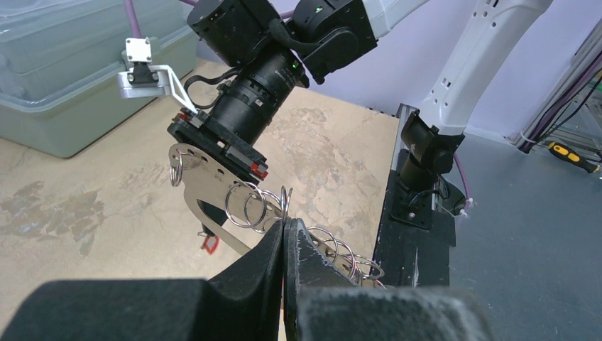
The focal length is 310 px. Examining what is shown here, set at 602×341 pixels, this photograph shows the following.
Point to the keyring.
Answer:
(243, 204)

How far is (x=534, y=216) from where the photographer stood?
1.848 feet

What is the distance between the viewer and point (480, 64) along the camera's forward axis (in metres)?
0.395

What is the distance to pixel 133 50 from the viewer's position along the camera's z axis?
249mm

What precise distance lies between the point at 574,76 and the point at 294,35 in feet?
2.068

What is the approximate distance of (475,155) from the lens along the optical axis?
26.53 inches

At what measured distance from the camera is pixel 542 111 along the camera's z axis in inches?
26.22

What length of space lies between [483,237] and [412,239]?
130 mm

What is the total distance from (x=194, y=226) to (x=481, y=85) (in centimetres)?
45.3

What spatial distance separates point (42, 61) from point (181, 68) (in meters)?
0.313

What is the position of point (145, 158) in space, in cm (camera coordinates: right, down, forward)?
(-28.3, -2.7, 53.4)

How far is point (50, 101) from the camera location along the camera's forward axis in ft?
1.428

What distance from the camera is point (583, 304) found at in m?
0.445

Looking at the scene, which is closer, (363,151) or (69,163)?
(69,163)

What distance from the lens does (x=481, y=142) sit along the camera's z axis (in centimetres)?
71.9

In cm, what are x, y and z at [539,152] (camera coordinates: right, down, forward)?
(56.1, -5.0, 72.5)

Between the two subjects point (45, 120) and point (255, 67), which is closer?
point (255, 67)
